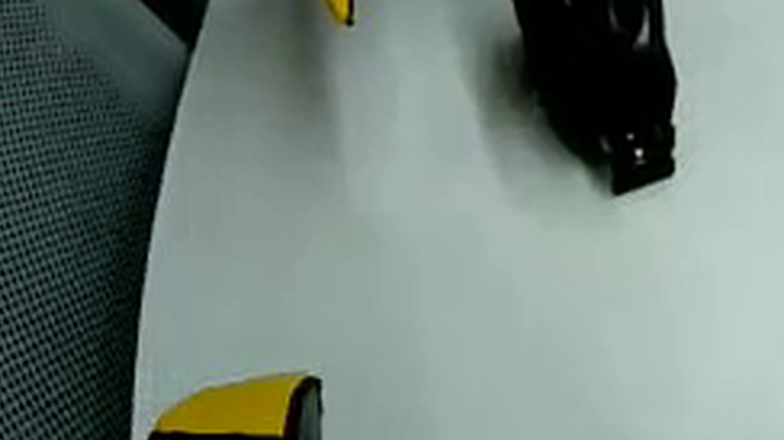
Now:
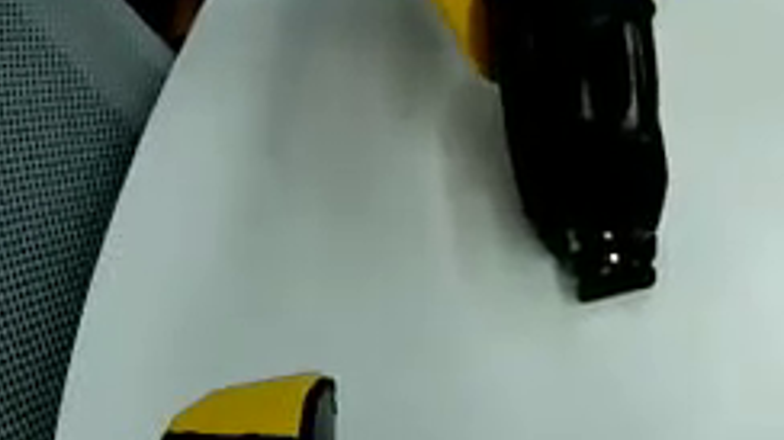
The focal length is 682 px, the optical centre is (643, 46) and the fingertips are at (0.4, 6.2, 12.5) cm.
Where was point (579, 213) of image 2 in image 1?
[606, 121]
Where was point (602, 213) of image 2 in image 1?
[629, 116]
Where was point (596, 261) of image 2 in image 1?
[626, 157]
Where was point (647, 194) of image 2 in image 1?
[662, 96]
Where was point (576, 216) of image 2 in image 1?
[604, 124]
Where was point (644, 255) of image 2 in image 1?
[665, 147]
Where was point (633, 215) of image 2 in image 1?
[652, 116]
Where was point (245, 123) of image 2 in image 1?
[276, 108]
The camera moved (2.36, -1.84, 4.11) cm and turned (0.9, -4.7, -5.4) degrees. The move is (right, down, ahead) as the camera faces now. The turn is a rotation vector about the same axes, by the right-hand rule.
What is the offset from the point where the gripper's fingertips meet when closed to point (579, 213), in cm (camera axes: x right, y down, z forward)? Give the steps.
Same point in image 1: (606, 121)
Lens distortion: small
Without the rotation = (606, 121) rotated by (-0.9, 4.7, 5.4) degrees = (654, 131)
Shift in y = 131 - 213 = -82 px
Pixels from centre = 131 - 46 = 85 px
Depth = (focal length × move down - pixels from centre × move ahead) / shift = (682 × (-1.84) - 85 × 4.11) / (-82) = (-1254.88 - 349.35) / (-82) = -1604.23 / (-82) = 19.6 cm
Right of the camera = (x - centre x) × depth / focal length = (579 - 643) × 19.6 / 682 = -1.8 cm
Down from the camera = (y - centre y) × depth / focal length = (213 - 46) × 19.6 / 682 = 4.8 cm
Offset = (right, down, depth) - fingertips = (-1.8, 4.8, 19.6) - (0.4, 6.2, 12.5) = (-2.2, -1.4, 7.1) cm
Between the fingers? no
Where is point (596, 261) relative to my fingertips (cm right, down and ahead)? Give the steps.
Same point in image 1: (626, 157)
Lens distortion: small
Without the rotation = (626, 157) rotated by (-0.9, 4.7, 5.4) degrees = (671, 169)
Shift in y = 169 - 261 = -92 px
Pixels from centre = 169 - 46 = 123 px
Depth = (focal length × move down - pixels from centre × move ahead) / shift = (682 × (-1.84) - 123 × 4.11) / (-92) = (-1254.88 - 505.53) / (-92) = -1760.41 / (-92) = 19.1 cm
Right of the camera ≈ -1.4 cm
Down from the camera ≈ 6.3 cm
Offset = (right, down, depth) - fingertips = (-1.4, 6.3, 19.1) - (0.4, 6.2, 12.5) = (-1.8, 0.1, 6.6) cm
Between the fingers? no
